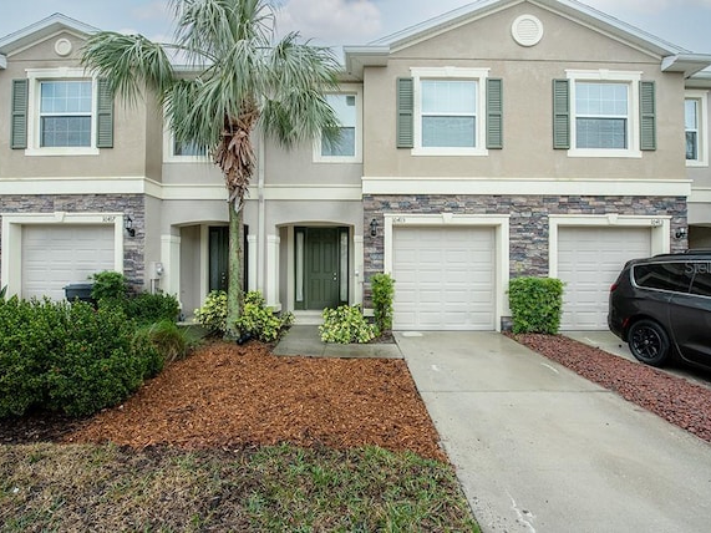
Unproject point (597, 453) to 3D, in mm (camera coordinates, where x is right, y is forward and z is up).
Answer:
(2112, 3264, -1638)

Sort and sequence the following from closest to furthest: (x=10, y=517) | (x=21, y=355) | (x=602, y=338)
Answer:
(x=10, y=517) → (x=21, y=355) → (x=602, y=338)

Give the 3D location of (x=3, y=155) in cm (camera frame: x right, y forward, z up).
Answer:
(-787, 850, 249)

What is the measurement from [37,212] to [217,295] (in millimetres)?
4435

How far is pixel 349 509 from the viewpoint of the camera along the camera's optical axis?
96.8 inches

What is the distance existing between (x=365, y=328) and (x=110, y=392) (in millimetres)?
4363

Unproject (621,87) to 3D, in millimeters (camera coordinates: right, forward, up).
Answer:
(5861, 8204, 3929)

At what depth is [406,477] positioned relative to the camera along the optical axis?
280cm

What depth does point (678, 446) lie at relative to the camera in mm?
3405

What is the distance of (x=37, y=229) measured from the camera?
8.78 metres

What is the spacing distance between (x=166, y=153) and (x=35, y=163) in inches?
106

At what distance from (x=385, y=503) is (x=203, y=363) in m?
4.11

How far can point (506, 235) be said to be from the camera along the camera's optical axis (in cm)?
806

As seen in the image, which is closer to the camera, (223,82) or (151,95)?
(223,82)

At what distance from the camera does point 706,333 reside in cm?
507

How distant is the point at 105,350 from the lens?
407cm

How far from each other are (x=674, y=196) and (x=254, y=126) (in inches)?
356

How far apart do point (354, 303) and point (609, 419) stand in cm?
622

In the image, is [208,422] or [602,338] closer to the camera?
[208,422]

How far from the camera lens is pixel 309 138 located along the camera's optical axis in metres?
7.63

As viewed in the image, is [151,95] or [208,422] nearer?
[208,422]

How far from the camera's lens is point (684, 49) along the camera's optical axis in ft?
25.7

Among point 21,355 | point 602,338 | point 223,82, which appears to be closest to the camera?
point 21,355
